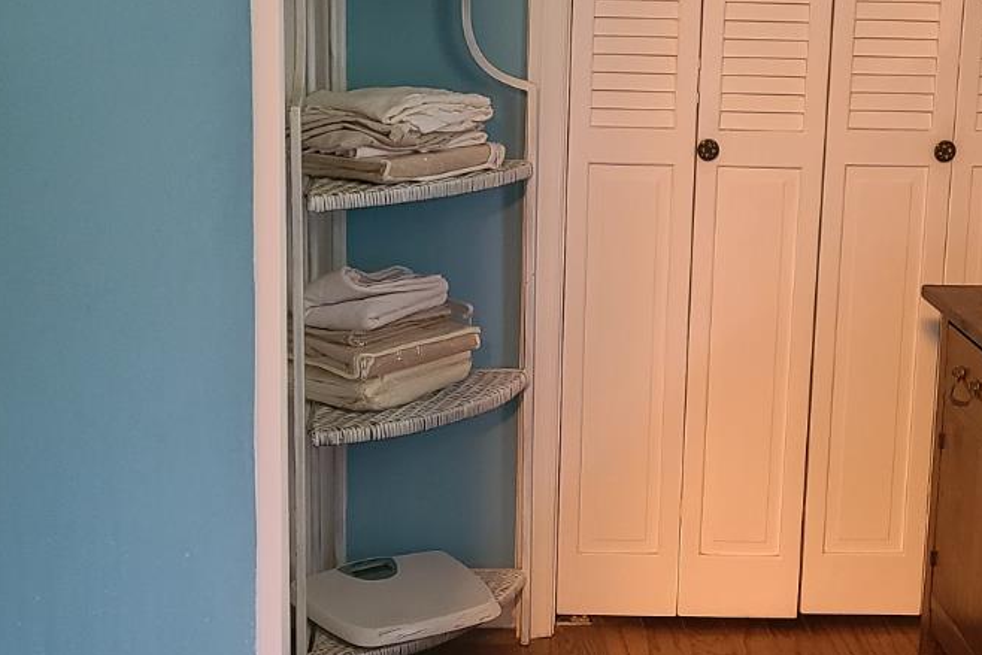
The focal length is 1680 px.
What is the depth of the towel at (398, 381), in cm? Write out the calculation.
Opposite edges: (305, 387), (469, 374)
Physical span ≈ 27.9 cm
Span in the image = √((469 - 305)² + (387 - 374)²) = 165 px
Distance = focal length · physical span / span in the image = 1680 · 27.9 / 165 = 284.1 cm
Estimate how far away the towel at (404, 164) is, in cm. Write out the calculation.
Opposite edges: (303, 170), (505, 160)
Physical span ≈ 33.7 cm
Span in the image = √((505 - 303)² + (170 - 160)²) = 202 px
Distance = focal length · physical span / span in the image = 1680 · 33.7 / 202 = 280.3 cm
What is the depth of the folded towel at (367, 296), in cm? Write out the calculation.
Opposite edges: (304, 300), (448, 300)
Physical span ≈ 24.1 cm
Span in the image = 448 - 304 = 144 px
Distance = focal length · physical span / span in the image = 1680 · 24.1 / 144 = 281.2 cm
